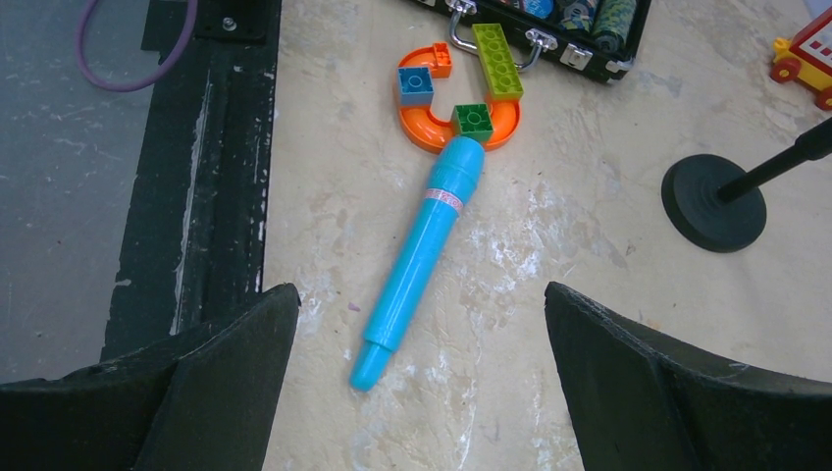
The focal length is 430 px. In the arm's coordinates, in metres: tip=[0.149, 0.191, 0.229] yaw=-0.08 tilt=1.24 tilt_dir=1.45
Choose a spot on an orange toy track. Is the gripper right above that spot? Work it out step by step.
Orange toy track: at (429, 131)
Spot straight below the gripper: (385, 382)
Offset right in the picture ≈ 0.031 m
Offset up in the picture ≈ 0.233 m
Picture right, in the arm's axes = (cos(yaw), sin(yaw)) = (cos(-0.08), sin(-0.08)) = (0.997, -0.080)
Picture up, in the arm's axes = (-sin(yaw), cos(yaw)) = (0.080, 0.997)
Move = offset right · picture right + offset up · picture up = 0.031 · (0.997, -0.080) + 0.233 · (0.080, 0.997) = (0.050, 0.230) m
Goal = tip + move = (0.149, 0.191) + (0.050, 0.230) = (0.199, 0.421) m
Distance to move = √(0.050² + 0.230²) = 0.235 m
Lined up (within 0.02 m)? 0.235 ≥ 0.02, so no
